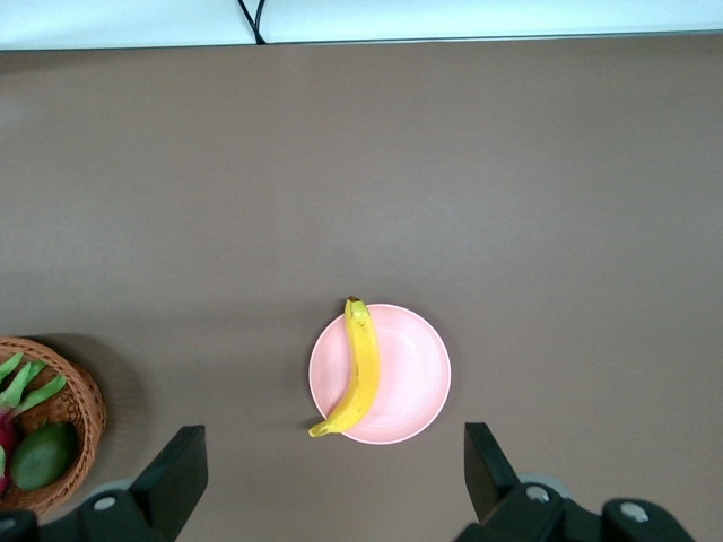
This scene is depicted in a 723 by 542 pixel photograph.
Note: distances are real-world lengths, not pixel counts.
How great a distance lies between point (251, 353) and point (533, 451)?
43.2cm

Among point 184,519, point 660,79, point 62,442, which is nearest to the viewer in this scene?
point 184,519

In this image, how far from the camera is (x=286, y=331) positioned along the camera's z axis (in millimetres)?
629

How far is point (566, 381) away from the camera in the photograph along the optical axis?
2.055ft

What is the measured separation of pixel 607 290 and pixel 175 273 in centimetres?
62.1

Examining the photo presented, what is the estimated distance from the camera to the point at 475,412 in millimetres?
629

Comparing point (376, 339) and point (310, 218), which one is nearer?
point (376, 339)

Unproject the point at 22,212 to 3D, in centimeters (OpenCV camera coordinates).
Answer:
(-49.8, -8.7, 62.9)

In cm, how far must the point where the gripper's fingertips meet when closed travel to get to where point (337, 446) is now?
50.7

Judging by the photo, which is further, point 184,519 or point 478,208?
point 478,208

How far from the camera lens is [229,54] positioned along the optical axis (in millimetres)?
623

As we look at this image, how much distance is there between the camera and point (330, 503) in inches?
24.97

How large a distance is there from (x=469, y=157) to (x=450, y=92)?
0.10 meters

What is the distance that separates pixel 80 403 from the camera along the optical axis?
0.56 meters

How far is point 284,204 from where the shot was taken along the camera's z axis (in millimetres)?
625

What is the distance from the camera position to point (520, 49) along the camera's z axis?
2.027 ft

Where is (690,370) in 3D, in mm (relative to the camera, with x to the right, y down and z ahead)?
(471, 142, 624)

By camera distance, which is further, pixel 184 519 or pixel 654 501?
pixel 654 501

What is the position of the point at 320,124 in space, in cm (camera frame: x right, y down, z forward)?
(-6.3, -21.1, 62.3)

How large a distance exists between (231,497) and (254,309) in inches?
10.96

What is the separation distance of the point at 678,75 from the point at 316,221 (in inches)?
21.84

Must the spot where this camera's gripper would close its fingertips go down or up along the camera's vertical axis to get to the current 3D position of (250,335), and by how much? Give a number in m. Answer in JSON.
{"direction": "down", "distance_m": 0.031}

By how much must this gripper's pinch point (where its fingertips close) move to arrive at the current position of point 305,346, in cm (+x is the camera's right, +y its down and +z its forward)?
(-7.4, 4.6, 46.6)

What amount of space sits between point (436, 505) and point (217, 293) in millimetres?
443

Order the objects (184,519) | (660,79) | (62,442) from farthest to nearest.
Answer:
1. (660,79)
2. (62,442)
3. (184,519)

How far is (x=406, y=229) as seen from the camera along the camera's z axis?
62.4 cm

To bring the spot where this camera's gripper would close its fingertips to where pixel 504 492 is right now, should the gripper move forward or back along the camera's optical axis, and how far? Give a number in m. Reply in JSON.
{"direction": "back", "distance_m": 0.052}
